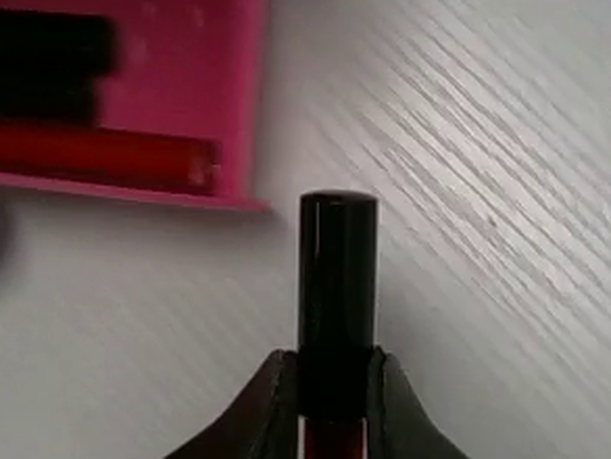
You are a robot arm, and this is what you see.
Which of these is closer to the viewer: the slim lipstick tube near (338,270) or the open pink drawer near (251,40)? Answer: slim lipstick tube
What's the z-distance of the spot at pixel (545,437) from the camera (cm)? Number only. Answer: 21.6
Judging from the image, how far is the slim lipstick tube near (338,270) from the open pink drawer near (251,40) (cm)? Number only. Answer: 9.7
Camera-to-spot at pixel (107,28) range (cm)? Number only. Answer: 22.9
